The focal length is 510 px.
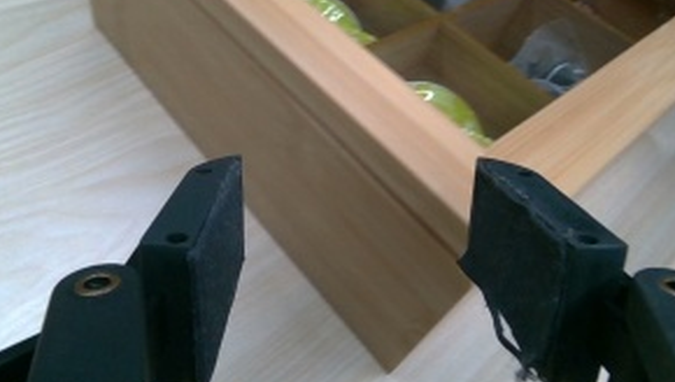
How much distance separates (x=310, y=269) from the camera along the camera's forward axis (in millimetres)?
194

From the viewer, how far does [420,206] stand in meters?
0.13

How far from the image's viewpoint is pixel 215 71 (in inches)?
7.12

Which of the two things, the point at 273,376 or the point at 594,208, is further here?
the point at 594,208

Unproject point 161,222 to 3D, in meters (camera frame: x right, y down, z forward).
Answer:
(-0.028, 0.005, 0.079)

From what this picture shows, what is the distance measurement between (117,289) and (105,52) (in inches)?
8.78

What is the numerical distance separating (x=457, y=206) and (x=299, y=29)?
7.4 cm

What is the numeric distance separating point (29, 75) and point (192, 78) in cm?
9.6

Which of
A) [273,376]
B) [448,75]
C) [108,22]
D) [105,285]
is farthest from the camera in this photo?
[108,22]

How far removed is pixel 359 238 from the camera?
158 millimetres

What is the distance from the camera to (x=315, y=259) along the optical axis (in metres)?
0.19

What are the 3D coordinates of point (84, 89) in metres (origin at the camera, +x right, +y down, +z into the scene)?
(-0.121, -0.048, 0.234)

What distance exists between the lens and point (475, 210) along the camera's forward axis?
9.8 cm

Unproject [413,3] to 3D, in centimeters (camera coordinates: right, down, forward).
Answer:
(3.0, -7.4, 19.9)

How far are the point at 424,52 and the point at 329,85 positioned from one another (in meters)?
0.07

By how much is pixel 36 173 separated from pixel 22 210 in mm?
18

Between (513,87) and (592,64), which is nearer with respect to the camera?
(513,87)

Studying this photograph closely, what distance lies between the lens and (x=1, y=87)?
0.23 meters

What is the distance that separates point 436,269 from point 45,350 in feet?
0.33

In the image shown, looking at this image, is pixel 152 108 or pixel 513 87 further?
pixel 152 108

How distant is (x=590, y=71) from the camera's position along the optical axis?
0.23 m

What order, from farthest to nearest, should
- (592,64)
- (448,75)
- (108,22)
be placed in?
1. (108,22)
2. (592,64)
3. (448,75)

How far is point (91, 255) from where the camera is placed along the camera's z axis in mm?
187
